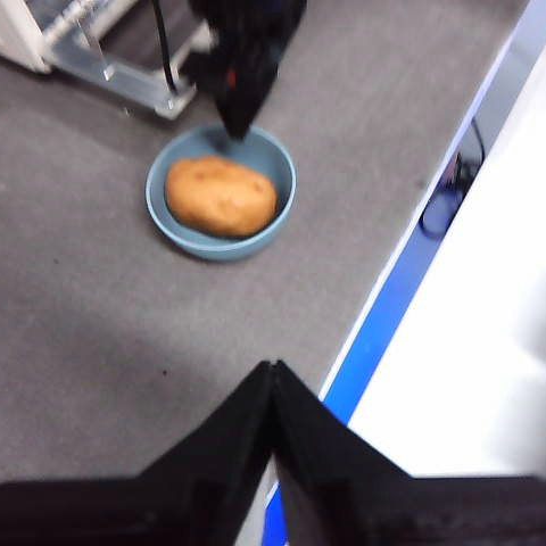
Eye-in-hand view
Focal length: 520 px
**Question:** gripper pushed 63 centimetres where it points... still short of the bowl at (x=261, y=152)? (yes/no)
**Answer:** no

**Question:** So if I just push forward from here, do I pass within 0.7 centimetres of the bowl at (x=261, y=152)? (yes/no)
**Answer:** no

